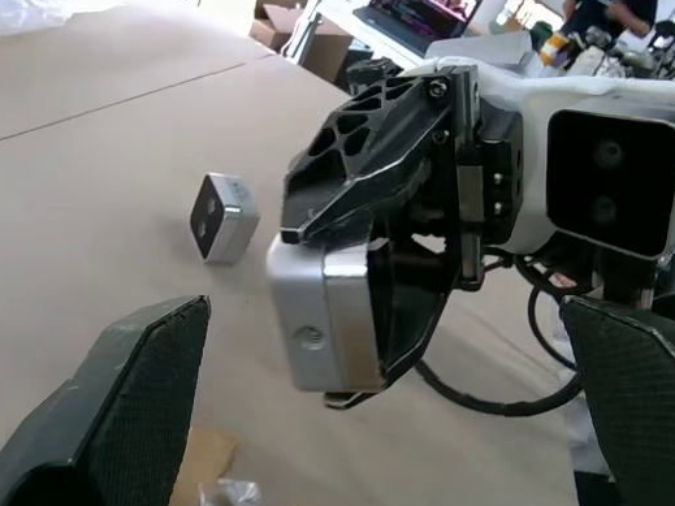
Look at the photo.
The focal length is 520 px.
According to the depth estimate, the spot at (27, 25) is 37 centimeters from the camera.
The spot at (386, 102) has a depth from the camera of 12 centimeters.
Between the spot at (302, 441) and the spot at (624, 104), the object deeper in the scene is the spot at (302, 441).
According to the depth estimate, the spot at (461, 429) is 27 centimeters from the camera.
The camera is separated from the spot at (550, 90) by 15 centimeters.
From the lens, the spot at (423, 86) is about 13 centimeters away.
